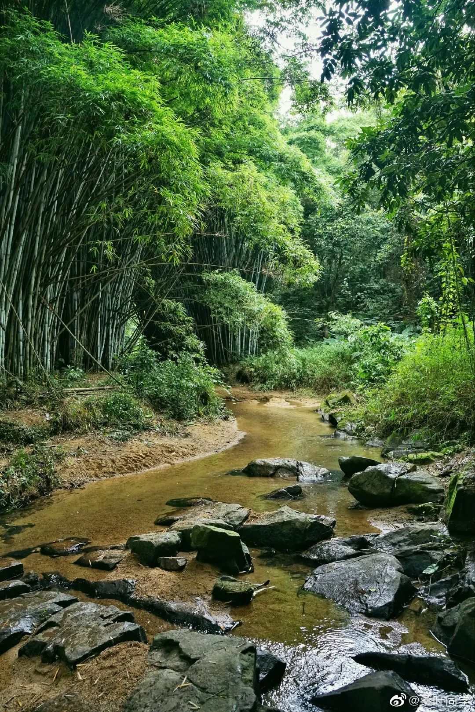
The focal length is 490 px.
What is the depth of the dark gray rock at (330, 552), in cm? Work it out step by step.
Edges: (301, 558), (350, 545)
Physical span ≈ 31.3 cm
Span in the image = √((350 - 301)² + (558 - 545)²) = 51 px
Depth = focal length × physical span / span in the image = 490 × 31.3 / 51 = 300.7 cm
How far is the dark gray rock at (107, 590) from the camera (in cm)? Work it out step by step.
Edges: (73, 581), (134, 592)
Physical span ≈ 34.2 cm
Span in the image = √((134 - 73)² + (592 - 581)²) = 62 px
Depth = focal length × physical span / span in the image = 490 × 34.2 / 62 = 270.3 cm
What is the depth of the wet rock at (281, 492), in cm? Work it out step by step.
Edges: (264, 497), (301, 488)
Physical span ≈ 33.8 cm
Span in the image = √((301 - 264)² + (497 - 488)²) = 38 px
Depth = focal length × physical span / span in the image = 490 × 33.8 / 38 = 435.8 cm
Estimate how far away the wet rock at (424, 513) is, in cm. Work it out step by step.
Edges: (407, 510), (441, 508)
Physical span ≈ 25.5 cm
Span in the image = √((441 - 407)² + (510 - 508)²) = 34 px
Depth = focal length × physical span / span in the image = 490 × 25.5 / 34 = 367.5 cm
